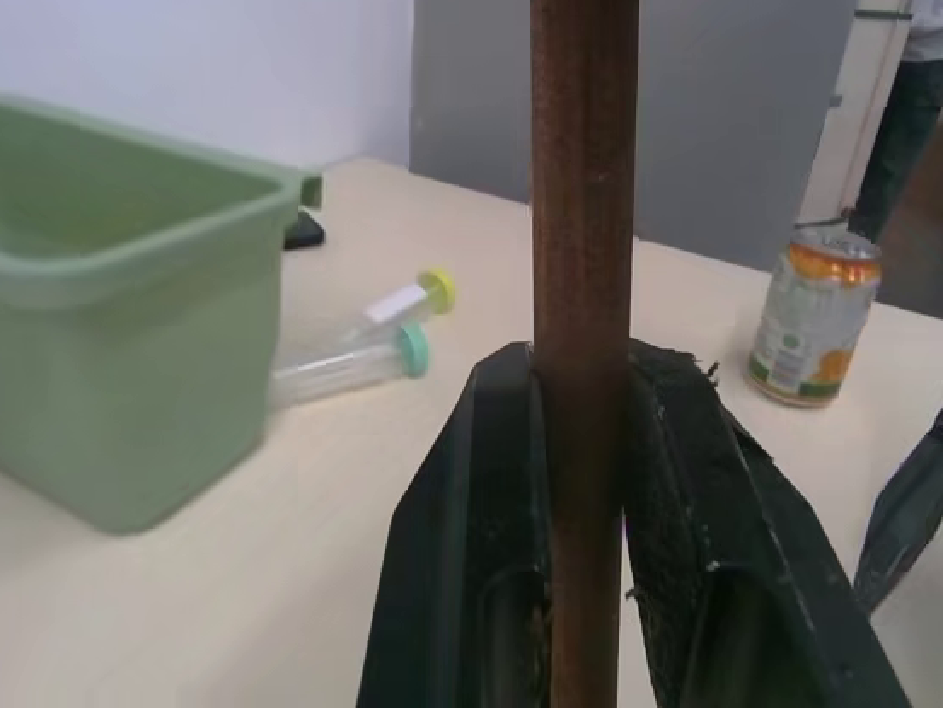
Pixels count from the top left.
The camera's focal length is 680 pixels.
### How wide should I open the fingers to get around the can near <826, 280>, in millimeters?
about 56 millimeters

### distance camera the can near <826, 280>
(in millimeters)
about 383 millimeters

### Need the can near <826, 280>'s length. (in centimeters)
about 11.0 centimeters

